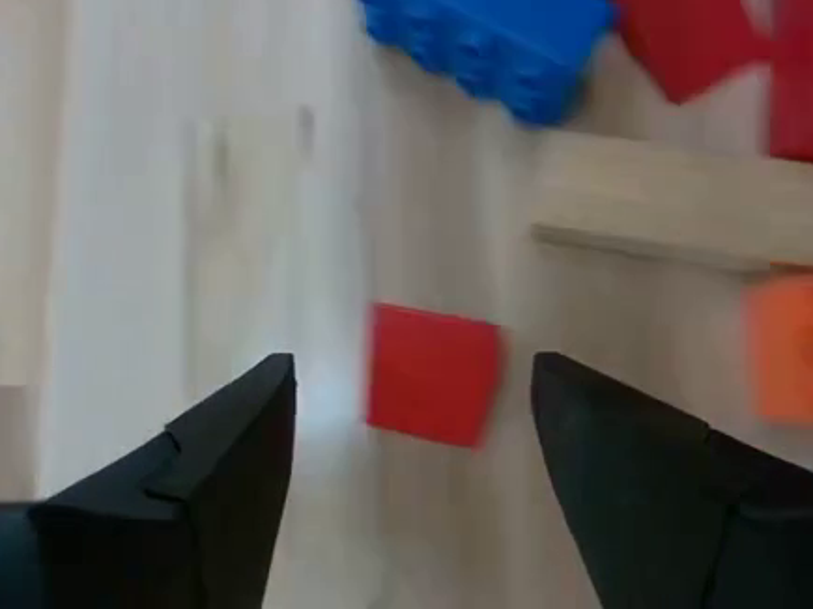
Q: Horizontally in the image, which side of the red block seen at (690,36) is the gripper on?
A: left
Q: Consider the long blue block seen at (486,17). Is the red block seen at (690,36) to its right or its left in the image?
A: right
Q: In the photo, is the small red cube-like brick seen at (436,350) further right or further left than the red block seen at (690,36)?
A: left
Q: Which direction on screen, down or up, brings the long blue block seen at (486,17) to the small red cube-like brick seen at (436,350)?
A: down
